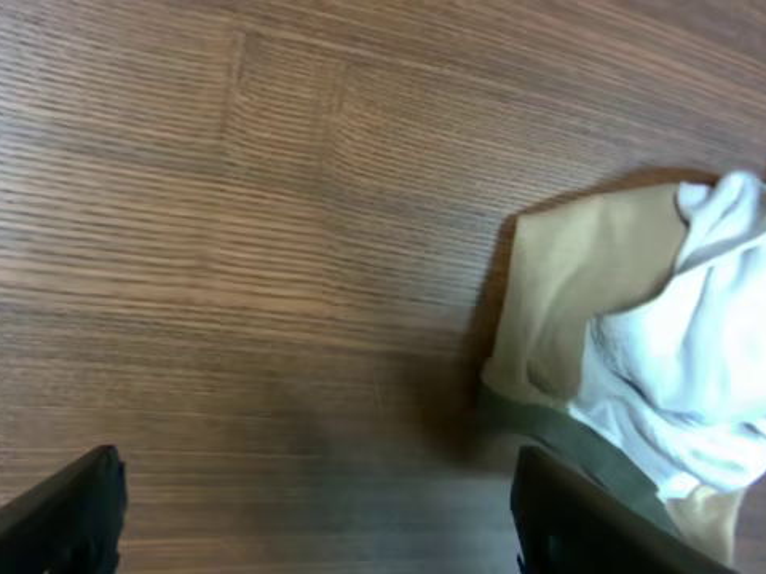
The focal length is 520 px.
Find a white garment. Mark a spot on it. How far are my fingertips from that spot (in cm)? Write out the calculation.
Where the fingertips would meet: pixel (317, 471), depth ≈ 9.5 cm
White garment: pixel (707, 393), depth ≈ 22.0 cm
Forward = object depth − fingertip depth = 22.0 − 9.5 = 12.5 cm
Right of the fingertips ≈ 16.6 cm
Down from the fingertips ≈ 1.1 cm
Total distance = √(forward² + right² + down²) = √(12.5² + 16.6² + 1.1²) = 20.8 cm
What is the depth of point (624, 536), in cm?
6.2
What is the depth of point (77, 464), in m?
0.08
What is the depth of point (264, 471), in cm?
19.8
